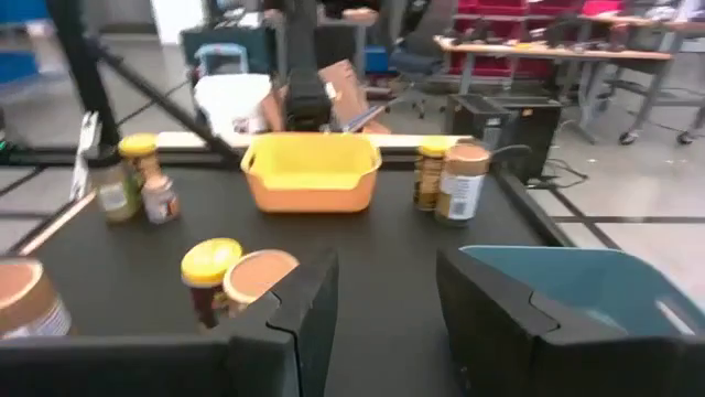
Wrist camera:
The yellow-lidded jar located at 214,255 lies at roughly 30.4 cm from the camera.
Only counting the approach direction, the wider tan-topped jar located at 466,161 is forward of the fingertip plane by 37.6 cm.
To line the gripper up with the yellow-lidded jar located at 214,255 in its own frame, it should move 13.0 cm left and 9.5 cm down.
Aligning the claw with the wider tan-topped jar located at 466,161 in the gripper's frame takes 14.2 cm right and 6.5 cm down.
